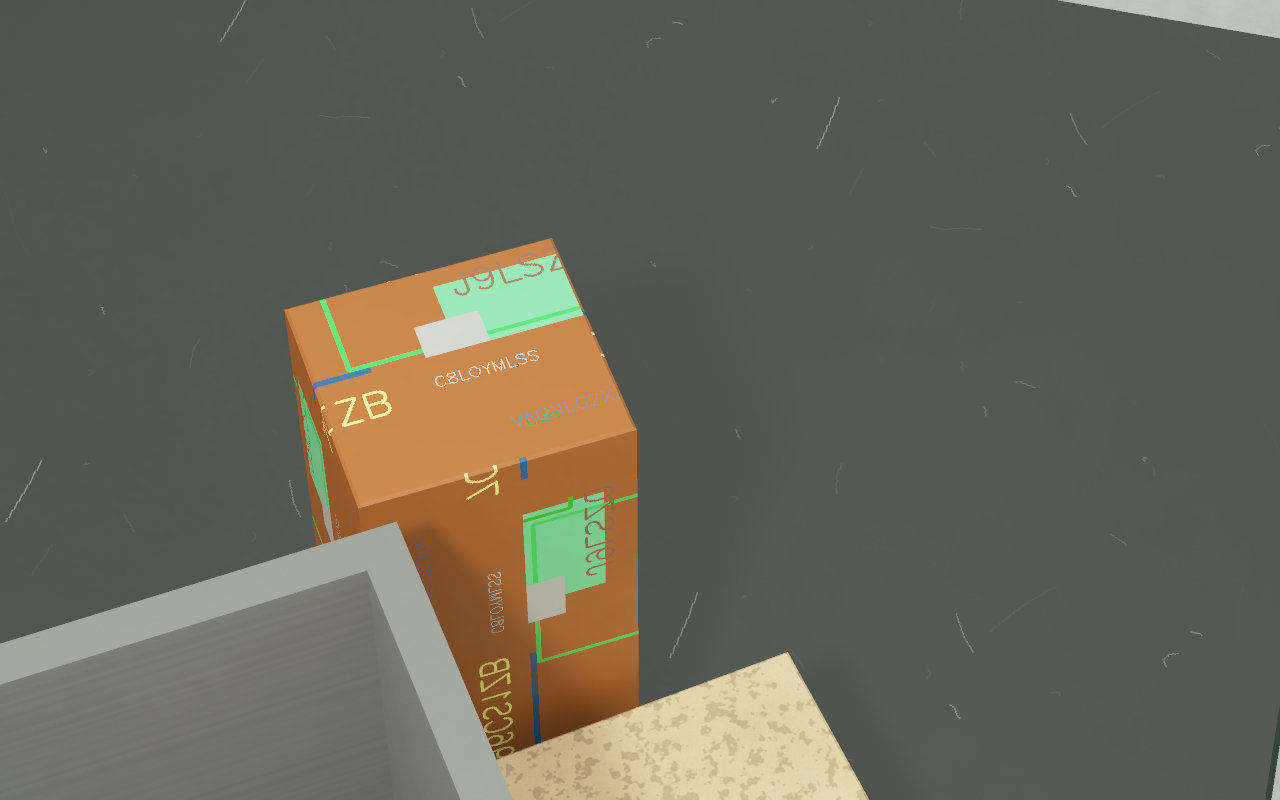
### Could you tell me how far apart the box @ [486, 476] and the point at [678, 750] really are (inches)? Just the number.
4.9

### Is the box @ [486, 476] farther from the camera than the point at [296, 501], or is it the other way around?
point at [296, 501]

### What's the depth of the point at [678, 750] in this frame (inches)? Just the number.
35.9

